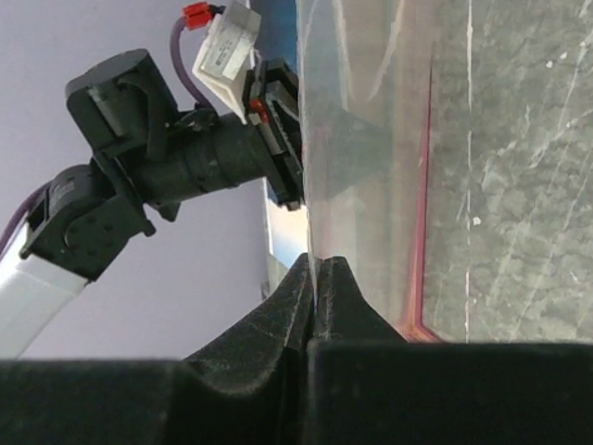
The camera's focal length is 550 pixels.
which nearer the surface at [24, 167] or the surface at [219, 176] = the surface at [219, 176]
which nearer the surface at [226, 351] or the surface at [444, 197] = the surface at [226, 351]
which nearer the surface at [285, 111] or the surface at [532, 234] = the surface at [532, 234]
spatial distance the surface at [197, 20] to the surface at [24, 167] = 48.2 centimeters
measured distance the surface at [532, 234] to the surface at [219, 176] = 23.2 centimeters
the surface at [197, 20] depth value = 37.7 centimeters
